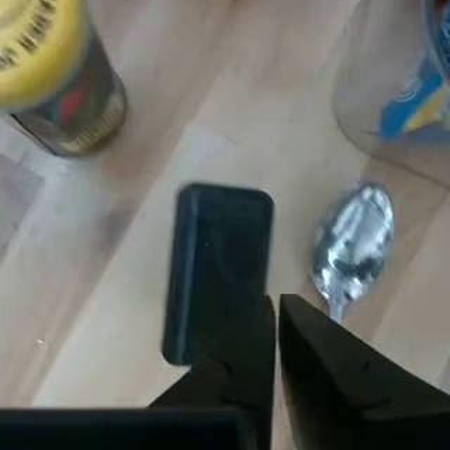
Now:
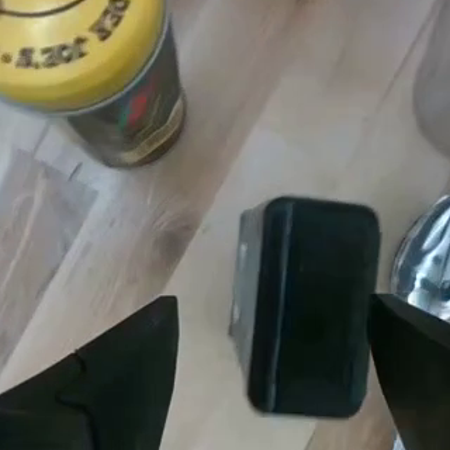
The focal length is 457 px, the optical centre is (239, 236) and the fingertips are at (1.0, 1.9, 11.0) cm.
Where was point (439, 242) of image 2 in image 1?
[348, 228]
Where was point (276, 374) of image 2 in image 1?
[185, 336]
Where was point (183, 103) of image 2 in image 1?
[123, 100]
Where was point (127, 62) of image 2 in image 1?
[54, 68]
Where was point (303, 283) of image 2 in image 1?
[207, 259]
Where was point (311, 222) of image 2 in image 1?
[214, 210]
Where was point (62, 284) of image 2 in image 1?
[12, 262]
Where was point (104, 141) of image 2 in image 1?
[45, 133]
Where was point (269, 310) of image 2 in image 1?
[177, 287]
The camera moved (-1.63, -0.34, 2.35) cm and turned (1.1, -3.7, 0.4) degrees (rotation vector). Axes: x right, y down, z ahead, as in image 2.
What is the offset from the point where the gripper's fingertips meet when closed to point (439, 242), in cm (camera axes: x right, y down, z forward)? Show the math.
Same point in image 1: (348, 228)
Lens distortion: small
Without the rotation = (348, 228) rotated by (-1.1, 3.7, -0.4) degrees = (380, 236)
Parallax in x = 380 - 439 = -59 px
Pixels from centre = 380 - 239 = 141 px
Depth = (focal length * move right - pixels from centre * move ahead) / parallax = (457 * (-1.63) - 141 * 2.35) / (-59) = (-744.91 - 331.35) / (-59) = -1076.26 / (-59) = 18.2 cm
Right of the camera = (x - centre x) * depth / focal length = (439 - 239) * 18.2 / 457 = 8.0 cm
Down from the camera = (y - centre y) * depth / focal length = (242 - 236) * 18.2 / 457 = 0.2 cm
Offset = (right, down, depth) - fingertips = (8.0, 0.2, 18.2) - (1.0, 1.9, 11.0) = (7.0, -1.7, 7.2) cm
Between the fingers? no
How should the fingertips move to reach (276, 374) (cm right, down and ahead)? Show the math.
Same point in image 1: (185, 336)
Lens distortion: small
Without the rotation = (185, 336) rotated by (-1.1, 3.7, -0.4) degrees = (215, 345)
Parallax in x = 215 - 276 = -61 px
Pixels from centre = 215 - 239 = -24 px
Depth = (focal length * move right - pixels from centre * move ahead) / parallax = (457 * (-1.63) - (-24) * 2.35) / (-61) = (-744.91 - (-56.4)) / (-61) = -688.51 / (-61) = 11.3 cm
Right of the camera = (x - centre x) * depth / focal length = (276 - 239) * 11.3 / 457 = 0.9 cm
Down from the camera = (y - centre y) * depth / focal length = (374 - 236) * 11.3 / 457 = 3.4 cm
Offset = (right, down, depth) - fingertips = (0.9, 3.4, 11.3) - (1.0, 1.9, 11.0) = (-0.1, 1.5, 0.3) cm
Between the fingers? maybe
